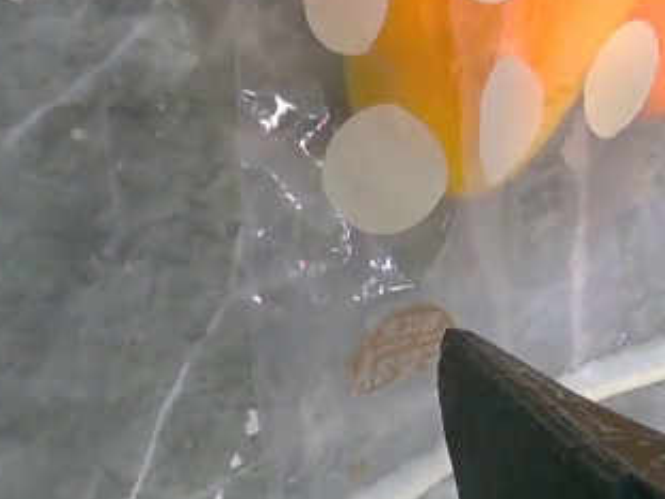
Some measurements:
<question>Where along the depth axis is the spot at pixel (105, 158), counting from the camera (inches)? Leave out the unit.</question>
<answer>8.5</answer>
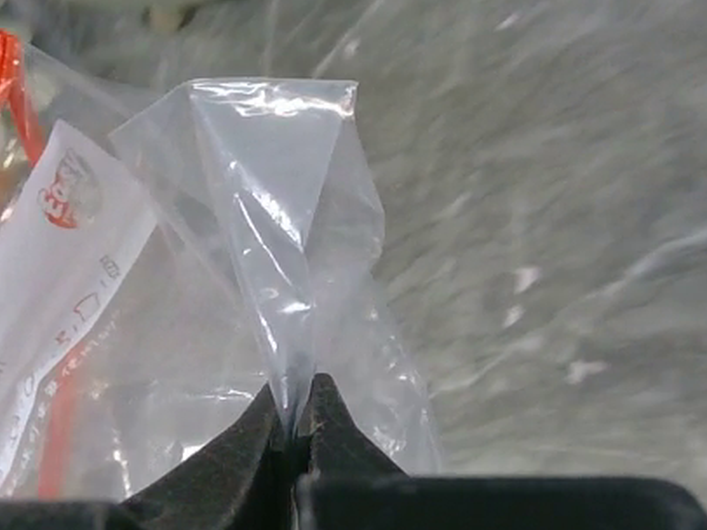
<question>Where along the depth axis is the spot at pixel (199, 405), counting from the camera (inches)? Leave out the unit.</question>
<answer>8.6</answer>
